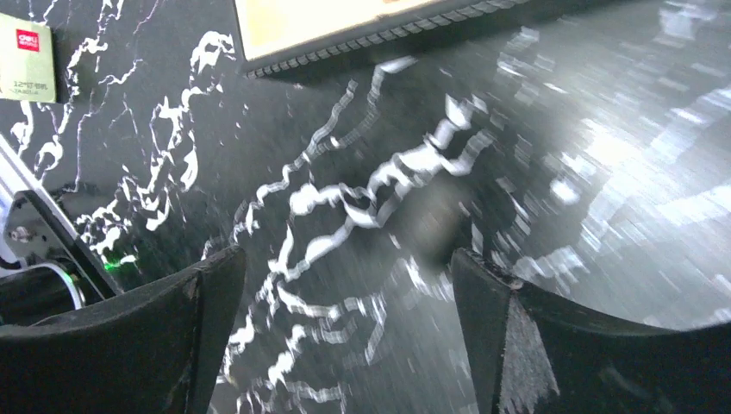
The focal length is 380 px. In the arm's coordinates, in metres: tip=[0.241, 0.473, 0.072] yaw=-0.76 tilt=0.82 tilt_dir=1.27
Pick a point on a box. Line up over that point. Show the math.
Box: at (26, 47)
Going straight down, the gripper lands at: (391, 230)
Gap right in the picture: about -0.262 m
Gap up in the picture: about 0.114 m
Picture right, in the arm's axes = (cos(yaw), sin(yaw)) = (cos(-0.76), sin(-0.76)) = (0.725, -0.689)
Picture up, in the arm's axes = (-sin(yaw), cos(yaw)) = (0.689, 0.725)
Move = gap right * picture right + gap up * picture up = -0.262 * (0.725, -0.689) + 0.114 * (0.689, 0.725) = (-0.111, 0.263) m
New position = tip + move = (0.241, 0.473) + (-0.111, 0.263) = (0.130, 0.736) m
Distance to move = sqrt((-0.111)^2 + 0.263^2) = 0.285 m
Lined up before moving (within 0.02 m)? 0.285 >= 0.02, so no
